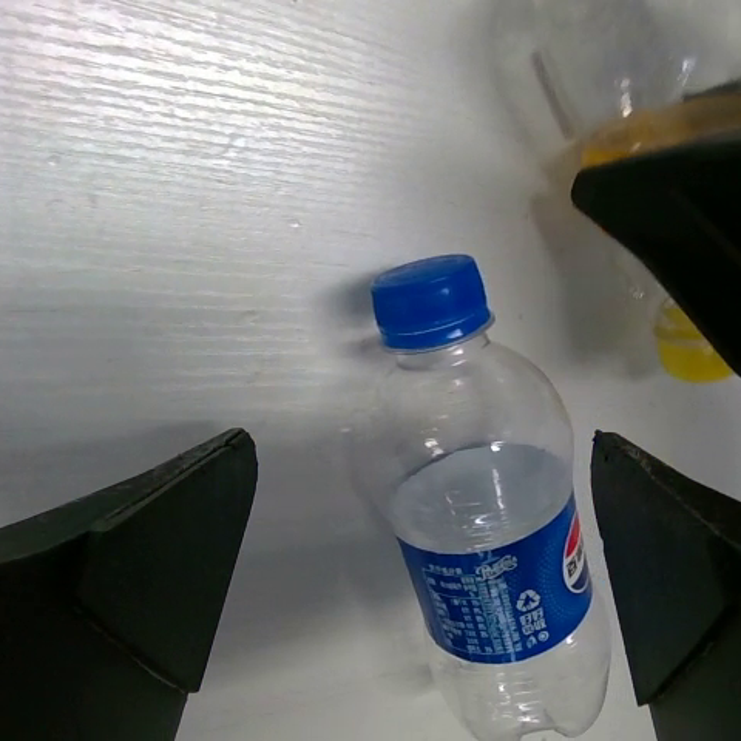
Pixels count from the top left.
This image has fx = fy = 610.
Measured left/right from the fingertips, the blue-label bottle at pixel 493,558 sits 0.019 meters right.
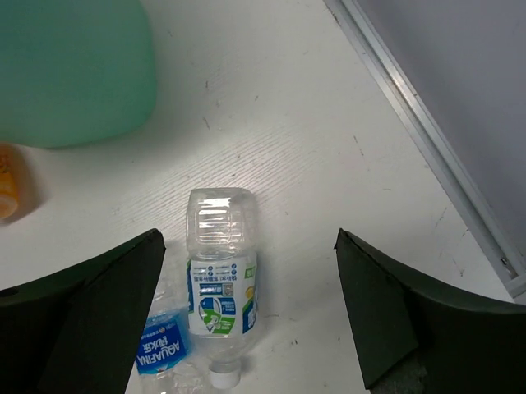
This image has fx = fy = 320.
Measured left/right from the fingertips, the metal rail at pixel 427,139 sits 0.192 meters right.
